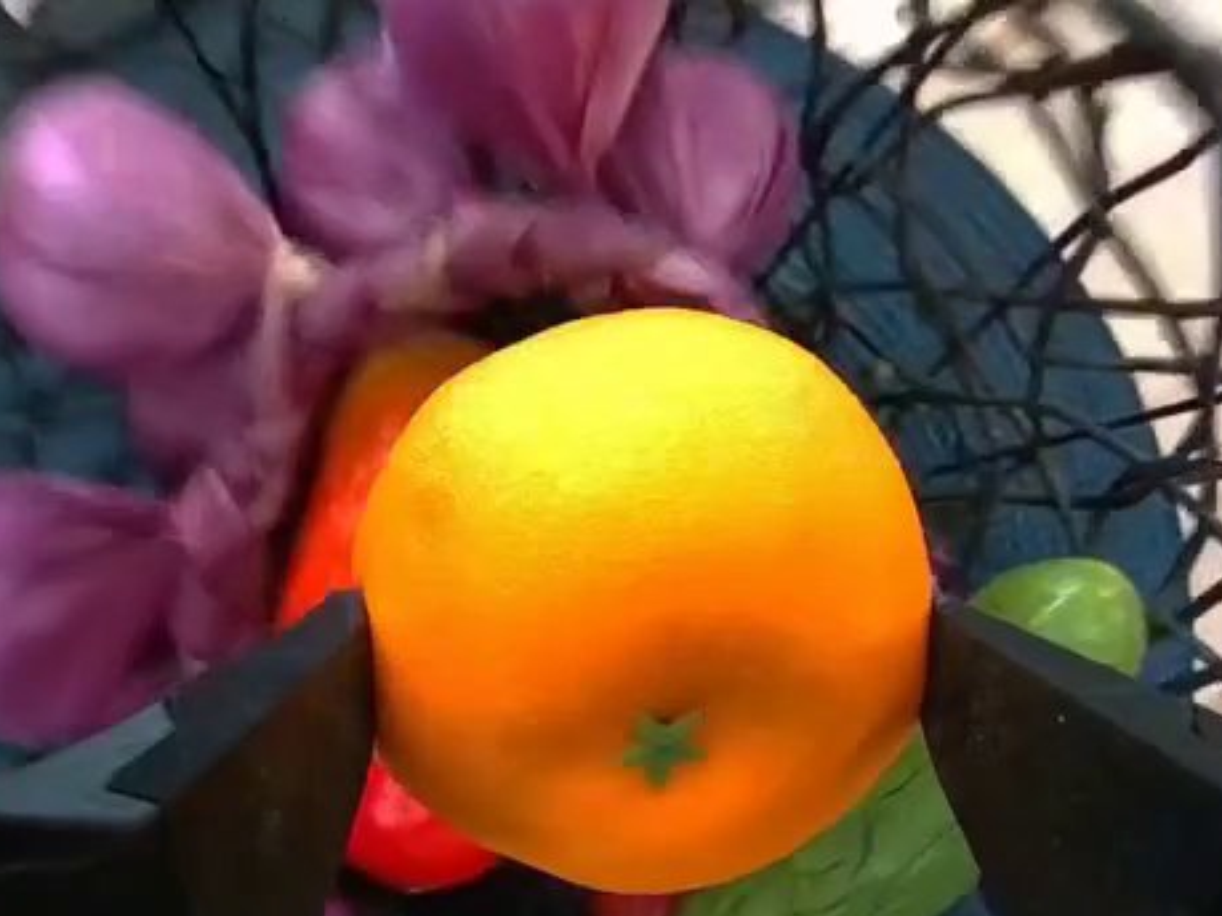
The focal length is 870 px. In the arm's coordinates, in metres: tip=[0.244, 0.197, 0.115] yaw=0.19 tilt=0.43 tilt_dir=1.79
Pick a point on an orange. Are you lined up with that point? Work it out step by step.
Orange: pixel (642, 563)
Going straight down, the gripper lands at: (665, 636)
Error right in the image ≈ -0.003 m
Error up in the image ≈ 0.010 m
Image right, in the arm's axes = (cos(yaw), sin(yaw)) = (cos(0.19), sin(0.19)) = (0.982, 0.189)
Image up, in the arm's axes = (-sin(yaw), cos(yaw)) = (-0.189, 0.982)
Move = error right × image right + error up × image up = -0.003 × (0.982, 0.189) + 0.010 × (-0.189, 0.982) = (-0.005, 0.009) m
Goal = tip + move = (0.244, 0.197) + (-0.005, 0.009) = (0.239, 0.206) m
Distance to move = √((-0.005)² + 0.009²) = 0.010 m
Lined up (within 0.02 m)? 0.010 < 0.02, so yes
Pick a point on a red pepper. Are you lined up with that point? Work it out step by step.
Red pepper: pixel (411, 853)
Going straight down, the gripper lands at: (665, 636)
Error right in the image ≈ -0.043 m
Error up in the image ≈ -0.044 m
Image right, in the arm's axes = (cos(yaw), sin(yaw)) = (cos(0.19), sin(0.19)) = (0.982, 0.189)
Image up, in the arm's axes = (-sin(yaw), cos(yaw)) = (-0.189, 0.982)
Move = error right × image right + error up × image up = -0.043 × (0.982, 0.189) + (-0.044) × (-0.189, 0.982) = (-0.034, -0.051) m
Goal = tip + move = (0.244, 0.197) + (-0.034, -0.051) = (0.210, 0.146) m
Distance to move = √((-0.034)² + (-0.051)²) = 0.061 m
Lined up (within 0.02 m)? 0.061 ≥ 0.02, so no
